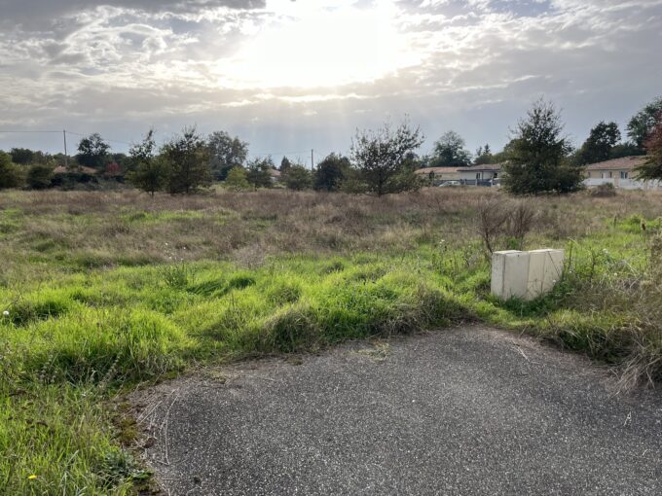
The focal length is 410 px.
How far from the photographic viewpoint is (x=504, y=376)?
3348mm

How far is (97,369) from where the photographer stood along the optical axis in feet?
11.0

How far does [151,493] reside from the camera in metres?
2.13

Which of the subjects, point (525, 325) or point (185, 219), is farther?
point (185, 219)

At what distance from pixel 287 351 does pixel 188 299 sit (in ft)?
6.63

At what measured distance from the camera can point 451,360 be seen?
12.0 feet

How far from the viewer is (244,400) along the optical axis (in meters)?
3.02

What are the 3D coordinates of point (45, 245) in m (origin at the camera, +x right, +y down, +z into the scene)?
(-6.26, -0.05, 9.04)

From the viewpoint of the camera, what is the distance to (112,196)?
23.0 metres

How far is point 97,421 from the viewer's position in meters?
2.56

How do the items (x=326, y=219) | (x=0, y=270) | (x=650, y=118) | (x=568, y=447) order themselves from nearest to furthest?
1. (x=568, y=447)
2. (x=0, y=270)
3. (x=326, y=219)
4. (x=650, y=118)

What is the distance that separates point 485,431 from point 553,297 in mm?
3013

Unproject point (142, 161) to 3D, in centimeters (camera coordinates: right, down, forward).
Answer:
(-1150, -526, 2517)

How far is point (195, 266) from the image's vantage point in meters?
7.01

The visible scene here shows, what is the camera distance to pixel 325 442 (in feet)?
8.34

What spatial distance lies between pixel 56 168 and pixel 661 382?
198 ft

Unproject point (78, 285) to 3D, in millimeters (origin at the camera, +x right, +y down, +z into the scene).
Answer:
(-3532, 524, 5766)

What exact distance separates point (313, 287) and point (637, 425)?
3.47 metres

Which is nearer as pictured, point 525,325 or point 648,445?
point 648,445

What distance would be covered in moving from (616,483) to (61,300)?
17.9 ft

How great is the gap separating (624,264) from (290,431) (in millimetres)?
4891

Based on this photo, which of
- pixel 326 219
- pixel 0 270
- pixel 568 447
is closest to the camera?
pixel 568 447

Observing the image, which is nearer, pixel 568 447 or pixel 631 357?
pixel 568 447
